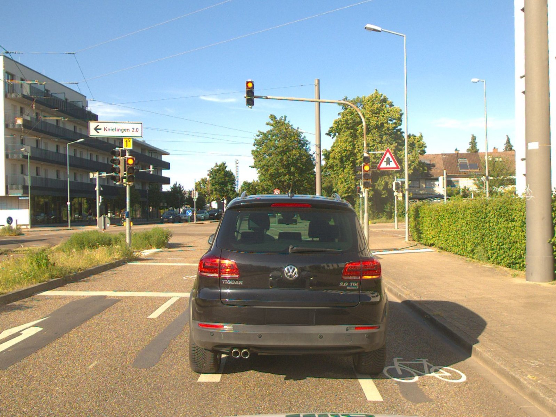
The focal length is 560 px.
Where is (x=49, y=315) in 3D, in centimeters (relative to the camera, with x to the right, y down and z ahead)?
(-329, 146, 823)

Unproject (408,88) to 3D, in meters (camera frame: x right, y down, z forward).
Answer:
(5.50, -4.84, 23.52)

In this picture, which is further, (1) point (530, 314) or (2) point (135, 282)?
(2) point (135, 282)

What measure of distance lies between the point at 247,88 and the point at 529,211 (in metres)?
11.1

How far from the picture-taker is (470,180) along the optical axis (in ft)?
235

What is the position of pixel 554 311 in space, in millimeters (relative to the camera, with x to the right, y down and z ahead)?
(3803, 1351, 7573)

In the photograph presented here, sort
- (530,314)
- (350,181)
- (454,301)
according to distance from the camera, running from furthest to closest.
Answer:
(350,181)
(454,301)
(530,314)

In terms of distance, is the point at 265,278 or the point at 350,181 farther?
the point at 350,181

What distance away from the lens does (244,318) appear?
4.63 meters

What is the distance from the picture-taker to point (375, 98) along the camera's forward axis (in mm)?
52022

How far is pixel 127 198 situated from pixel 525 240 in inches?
2700

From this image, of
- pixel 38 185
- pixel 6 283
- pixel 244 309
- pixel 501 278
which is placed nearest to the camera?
pixel 244 309

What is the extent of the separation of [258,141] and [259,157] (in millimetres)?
2523

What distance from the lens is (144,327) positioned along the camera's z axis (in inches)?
291

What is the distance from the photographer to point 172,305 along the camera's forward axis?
9127mm

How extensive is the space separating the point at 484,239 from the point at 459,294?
18.6ft

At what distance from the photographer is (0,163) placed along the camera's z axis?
186 ft

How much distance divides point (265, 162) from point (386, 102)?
2005cm

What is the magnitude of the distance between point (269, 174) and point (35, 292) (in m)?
58.5

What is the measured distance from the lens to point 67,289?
35.0 ft

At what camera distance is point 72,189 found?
223 ft

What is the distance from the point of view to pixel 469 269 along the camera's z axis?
12896 mm
